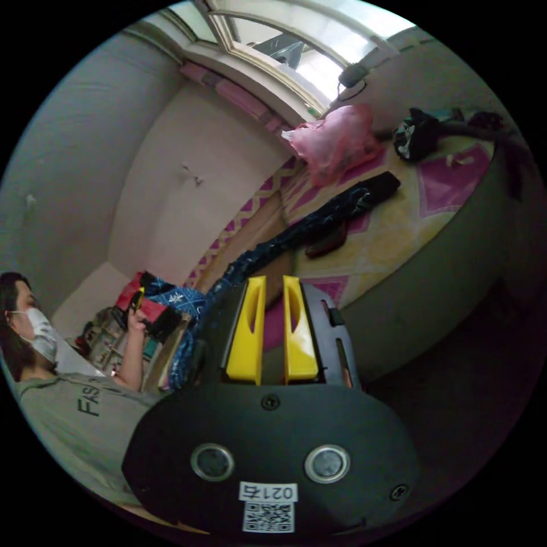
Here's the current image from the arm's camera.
Query: Need depth of the surface at (145, 194) from the camera.
A) 219 centimetres
B) 418 centimetres
Result: A
Query: distance camera the surface at (168, 324)
A) 54 centimetres
B) 37 centimetres
C) 79 centimetres
D) 116 centimetres
Result: D
Query: dist the surface at (137, 272) to the surface at (237, 164)?
A) 178 centimetres
B) 350 centimetres
Result: B
Query: Taking 100 centimetres as the threshold, is the surface at (288, 171) beyond it from the camera?
A) No
B) Yes
Result: B
Query: Where along the depth axis is the surface at (173, 273), counting from the camera?
A) 194 centimetres
B) 329 centimetres
Result: B
Query: Next, the distance between the surface at (173, 273) and the surface at (406, 217).
A) 398 centimetres
B) 563 centimetres
Result: A
Query: Which is closer to where the photo was taken from, the surface at (137, 272) or the surface at (406, 217)?
A) the surface at (406, 217)
B) the surface at (137, 272)
Result: A
